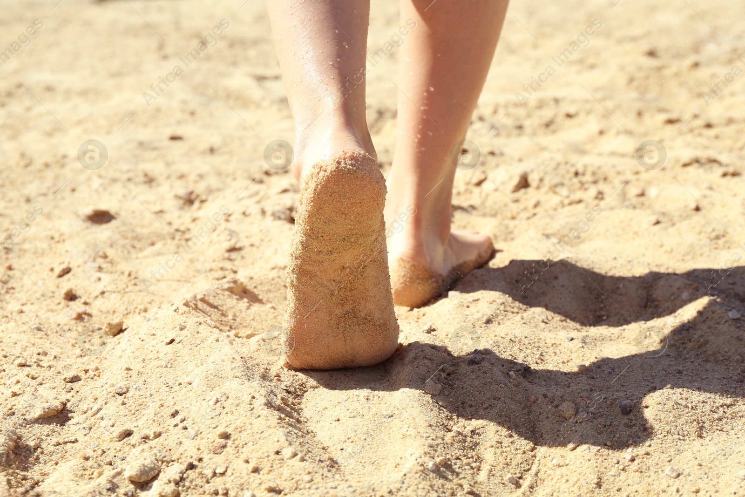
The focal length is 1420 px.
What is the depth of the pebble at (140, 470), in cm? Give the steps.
Endpoints: (125, 477), (159, 463)
True size ≈ 2.5 cm
Size in pixels = √((159 - 125)² + (477 - 463)²) = 37 px
Distance = focal length × true size / size in pixels = 1420 × 2.5 / 37 = 95.9 cm
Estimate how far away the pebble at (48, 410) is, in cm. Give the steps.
Endpoints: (32, 416), (64, 405)
True size ≈ 2.4 cm
Size in pixels = √((64 - 32)² + (416 - 405)²) = 34 px
Distance = focal length × true size / size in pixels = 1420 × 2.4 / 34 = 100.2 cm
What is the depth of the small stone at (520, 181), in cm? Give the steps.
Endpoints: (525, 171), (513, 192)
True size ≈ 2.5 cm
Size in pixels = √((525 - 513)² + (192 - 171)²) = 24 px
Distance = focal length × true size / size in pixels = 1420 × 2.5 / 24 = 147.9 cm
